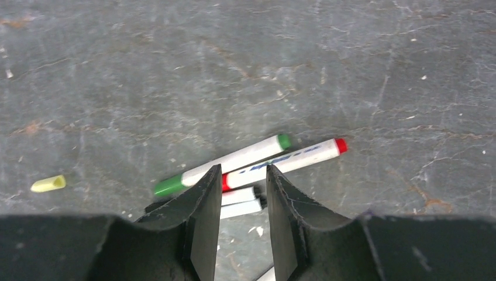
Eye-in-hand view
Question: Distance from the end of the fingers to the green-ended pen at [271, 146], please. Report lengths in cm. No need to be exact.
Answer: Around 5 centimeters

